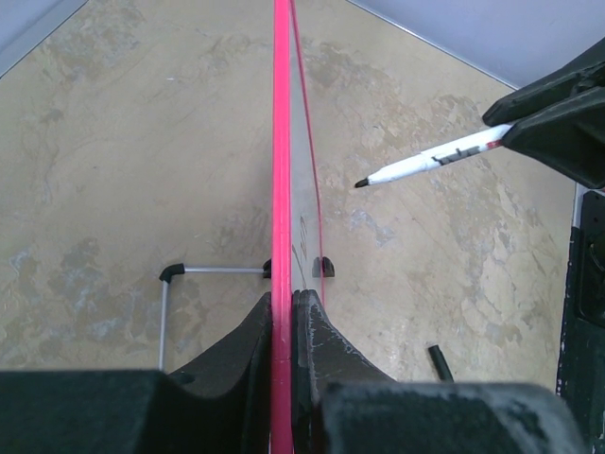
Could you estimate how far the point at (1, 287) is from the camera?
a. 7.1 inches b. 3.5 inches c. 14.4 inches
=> c.
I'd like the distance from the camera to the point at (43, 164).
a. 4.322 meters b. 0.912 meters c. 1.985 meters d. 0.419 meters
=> d.
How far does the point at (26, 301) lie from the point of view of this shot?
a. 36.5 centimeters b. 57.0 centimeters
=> a.
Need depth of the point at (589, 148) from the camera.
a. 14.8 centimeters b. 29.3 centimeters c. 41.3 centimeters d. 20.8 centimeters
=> d.
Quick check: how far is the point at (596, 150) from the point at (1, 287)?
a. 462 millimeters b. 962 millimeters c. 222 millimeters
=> a.
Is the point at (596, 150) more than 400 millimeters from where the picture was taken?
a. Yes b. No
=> b.
